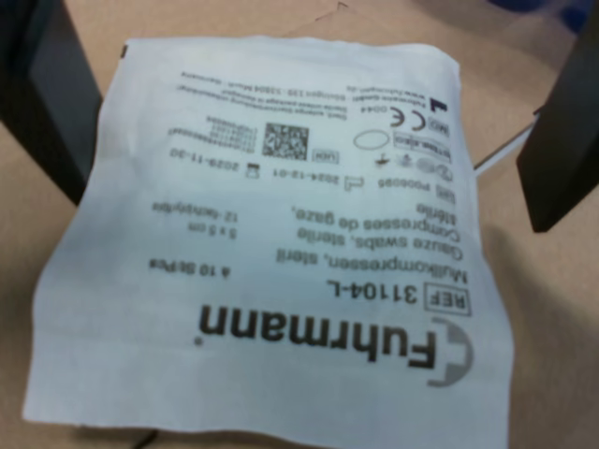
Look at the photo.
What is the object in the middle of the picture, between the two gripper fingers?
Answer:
A packet of sterile gauze swabs
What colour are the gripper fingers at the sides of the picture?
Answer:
Black
Guess how far the point at (x=218, y=23) is from the lens. I need it in inches.
Answer:
In this image, the depth of the point at (x=218, y=23) is roughly 7.1 inches.
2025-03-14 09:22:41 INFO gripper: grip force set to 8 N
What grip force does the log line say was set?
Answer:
8 N
How far off is the white cotton packet at pixel (x=280, y=281) from whoever took this picture? I need it in inches.
Answer:
From the lens, the white cotton packet at pixel (x=280, y=281) is about 3.5 inches away.
Measure how far the point at (x=559, y=297) and the white cotton packet at pixel (x=280, y=281) are from each other. I need it in inches.
Answer:
The distance of the point at (x=559, y=297) from the white cotton packet at pixel (x=280, y=281) is about 2.6 inches.
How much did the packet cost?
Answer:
I can't tell the packet's price from the photo.
I'd like the distance from the camera to the point at (x=333, y=280). I need it in inches.
Answer:
From the lens, the point at (x=333, y=280) is about 3.5 inches away.
